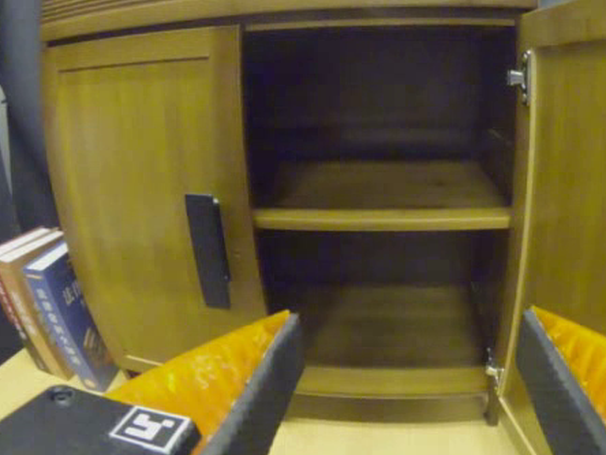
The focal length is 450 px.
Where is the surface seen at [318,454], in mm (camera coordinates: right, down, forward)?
(-1, 367, 540)

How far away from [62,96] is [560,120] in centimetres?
53.0

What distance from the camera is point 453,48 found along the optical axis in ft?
2.092

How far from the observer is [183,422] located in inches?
3.50

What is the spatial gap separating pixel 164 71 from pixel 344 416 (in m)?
0.576

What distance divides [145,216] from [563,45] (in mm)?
470

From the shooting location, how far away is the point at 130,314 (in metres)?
0.577

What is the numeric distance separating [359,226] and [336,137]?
351 mm

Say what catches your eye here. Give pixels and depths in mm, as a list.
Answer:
- shelf (381, 201): 486 mm
- black handle (205, 250): 451 mm

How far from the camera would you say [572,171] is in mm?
274

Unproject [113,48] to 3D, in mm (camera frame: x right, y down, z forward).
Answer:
(-217, -201, 403)

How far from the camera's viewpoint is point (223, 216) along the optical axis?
46.9 centimetres

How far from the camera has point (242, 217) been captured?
464mm

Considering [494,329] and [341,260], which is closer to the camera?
[494,329]

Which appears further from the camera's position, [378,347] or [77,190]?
[378,347]

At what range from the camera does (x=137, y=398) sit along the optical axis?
0.346 feet

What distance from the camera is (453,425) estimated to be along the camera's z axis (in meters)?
0.547

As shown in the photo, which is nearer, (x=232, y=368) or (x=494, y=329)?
(x=232, y=368)
